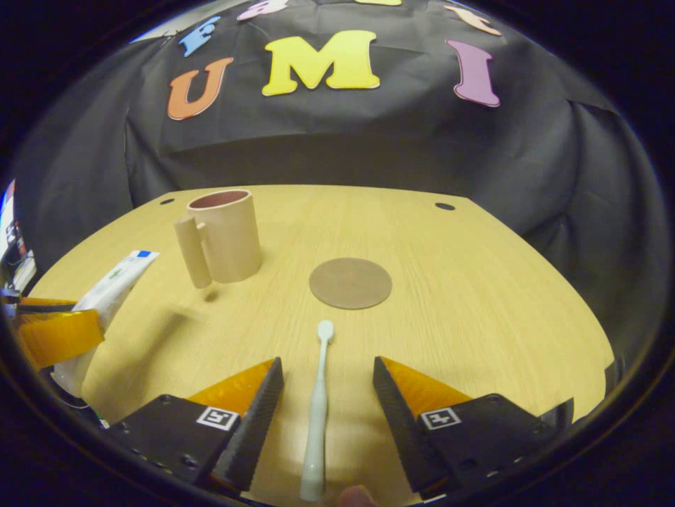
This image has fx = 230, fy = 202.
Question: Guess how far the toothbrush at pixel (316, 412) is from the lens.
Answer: 4.2 inches.

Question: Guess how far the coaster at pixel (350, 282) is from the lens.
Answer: 9.6 inches.

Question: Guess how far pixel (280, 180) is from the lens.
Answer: 27.1 inches.

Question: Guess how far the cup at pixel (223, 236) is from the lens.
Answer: 7.9 inches.

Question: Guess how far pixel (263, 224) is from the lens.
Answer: 15.6 inches.

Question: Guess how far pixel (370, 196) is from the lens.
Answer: 22.6 inches.

